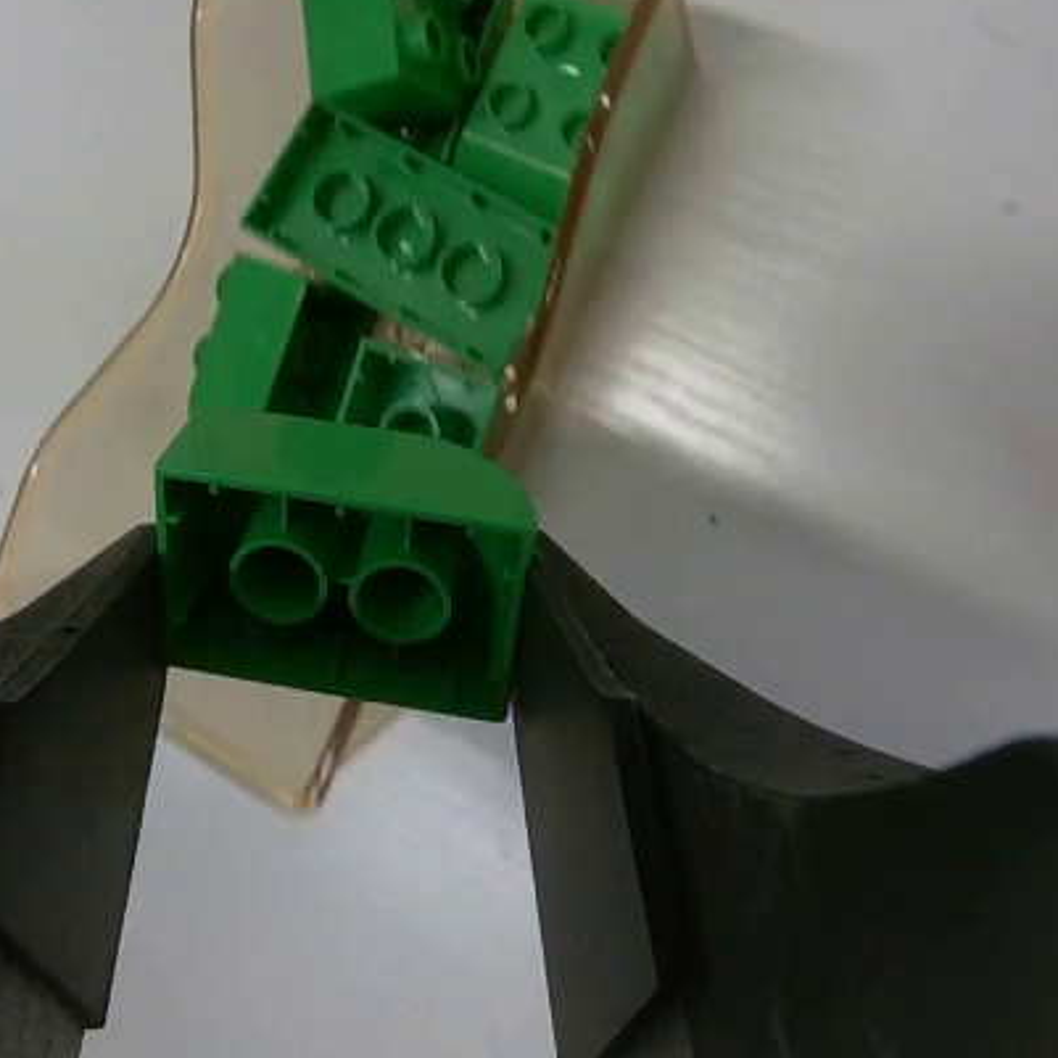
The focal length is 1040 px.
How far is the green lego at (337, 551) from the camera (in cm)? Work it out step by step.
Real span: about 3.5 cm
Edges: (314, 688), (359, 428)
Apparent span = sqrt((359 - 314)^2 + (688 - 428)^2) = 264 px
Distance = focal length * real span / apparent span = 1040 * 3.5 / 264 = 13.8 cm
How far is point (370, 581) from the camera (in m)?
0.135
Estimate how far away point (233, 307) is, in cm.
21.5
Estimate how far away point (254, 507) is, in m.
0.139
